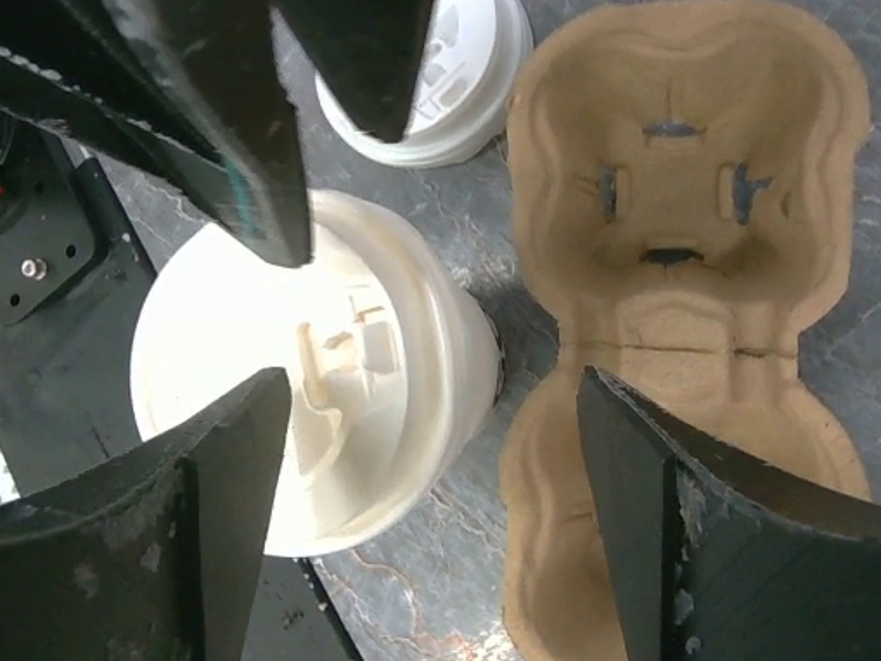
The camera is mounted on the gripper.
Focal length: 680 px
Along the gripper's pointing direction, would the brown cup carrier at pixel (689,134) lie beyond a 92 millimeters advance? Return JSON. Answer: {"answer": true}
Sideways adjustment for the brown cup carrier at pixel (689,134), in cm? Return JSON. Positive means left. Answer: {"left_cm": -9}
